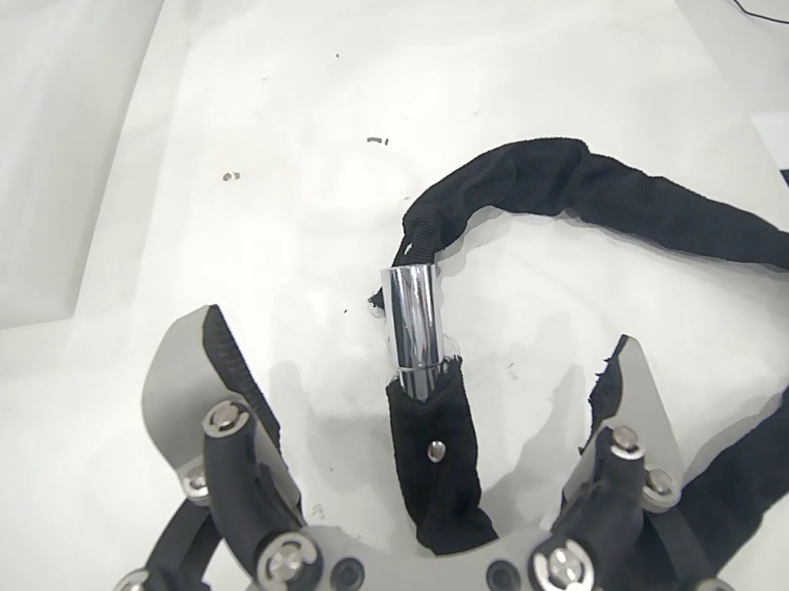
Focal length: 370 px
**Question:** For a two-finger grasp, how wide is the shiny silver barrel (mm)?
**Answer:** 18 mm

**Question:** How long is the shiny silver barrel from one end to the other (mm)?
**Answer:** 43 mm

